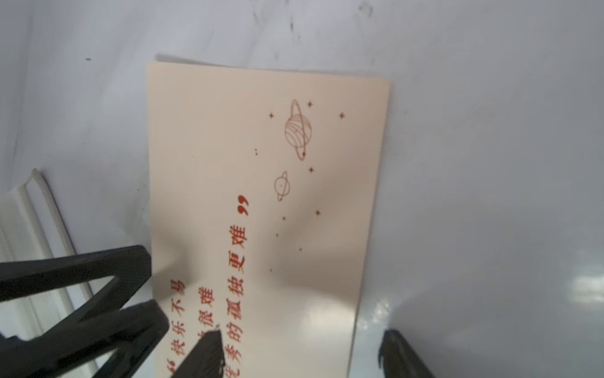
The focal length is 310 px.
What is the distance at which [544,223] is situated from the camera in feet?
0.249

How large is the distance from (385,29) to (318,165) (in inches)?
1.62

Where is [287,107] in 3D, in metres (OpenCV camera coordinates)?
(-0.005, -0.025, 0.099)

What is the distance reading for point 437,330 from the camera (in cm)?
9.4

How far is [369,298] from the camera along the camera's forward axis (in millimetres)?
102

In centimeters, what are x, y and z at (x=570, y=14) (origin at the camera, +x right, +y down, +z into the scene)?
(5.8, -3.5, 6.5)

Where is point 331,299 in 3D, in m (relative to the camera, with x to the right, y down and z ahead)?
(0.010, 0.035, 0.108)

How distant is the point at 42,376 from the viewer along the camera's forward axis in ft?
0.278

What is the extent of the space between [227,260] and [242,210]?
2.3 cm

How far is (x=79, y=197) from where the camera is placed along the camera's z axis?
0.164m

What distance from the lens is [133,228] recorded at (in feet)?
0.487

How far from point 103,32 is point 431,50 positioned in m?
0.133

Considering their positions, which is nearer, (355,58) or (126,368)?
(355,58)

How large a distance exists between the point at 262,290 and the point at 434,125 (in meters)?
0.083

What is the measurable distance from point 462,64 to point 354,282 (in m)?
0.067

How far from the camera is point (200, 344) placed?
88 mm

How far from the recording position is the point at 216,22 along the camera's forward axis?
0.341 ft

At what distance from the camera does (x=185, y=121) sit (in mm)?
119

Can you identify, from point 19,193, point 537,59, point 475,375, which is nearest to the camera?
point 537,59

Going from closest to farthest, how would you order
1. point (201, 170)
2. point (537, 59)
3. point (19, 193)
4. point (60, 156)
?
1. point (537, 59)
2. point (201, 170)
3. point (60, 156)
4. point (19, 193)

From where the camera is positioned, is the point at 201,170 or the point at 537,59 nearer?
the point at 537,59

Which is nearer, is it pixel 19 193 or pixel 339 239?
pixel 339 239

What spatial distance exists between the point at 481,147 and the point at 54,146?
20.2cm
